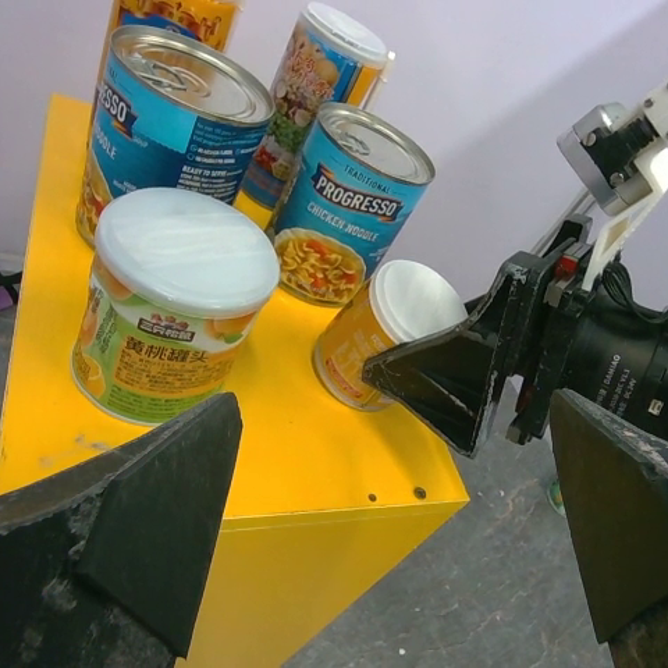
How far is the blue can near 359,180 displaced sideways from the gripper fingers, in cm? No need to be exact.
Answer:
left 2 cm
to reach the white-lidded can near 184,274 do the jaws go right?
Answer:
nope
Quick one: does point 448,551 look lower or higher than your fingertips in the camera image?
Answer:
lower
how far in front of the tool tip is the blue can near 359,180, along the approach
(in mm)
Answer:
about 196 mm
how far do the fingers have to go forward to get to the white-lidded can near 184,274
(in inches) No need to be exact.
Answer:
about 3 in
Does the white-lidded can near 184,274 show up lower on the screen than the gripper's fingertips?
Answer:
nope
